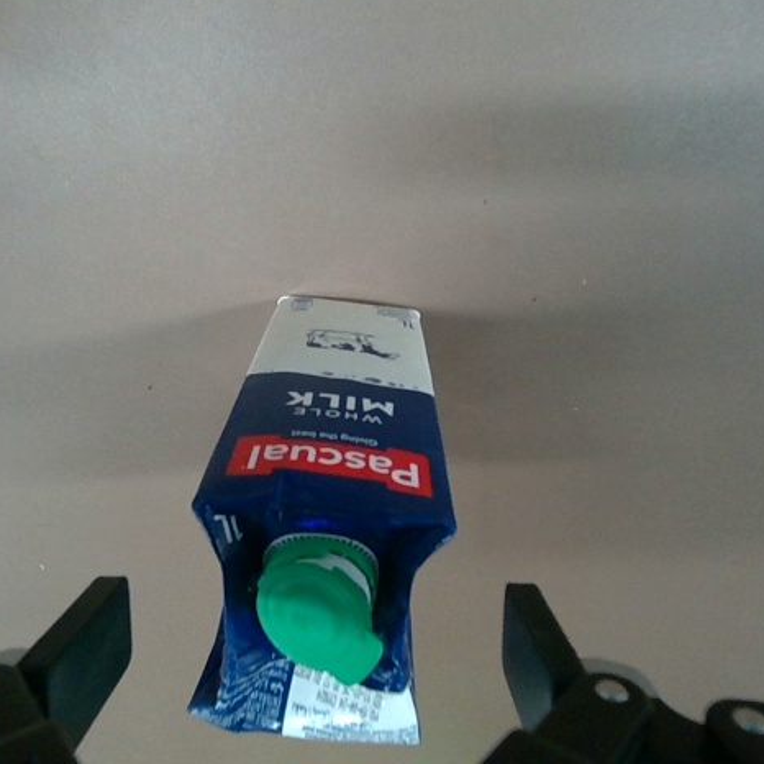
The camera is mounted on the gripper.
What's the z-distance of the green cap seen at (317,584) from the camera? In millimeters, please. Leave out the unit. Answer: 156
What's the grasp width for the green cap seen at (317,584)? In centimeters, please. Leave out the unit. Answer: 2.9
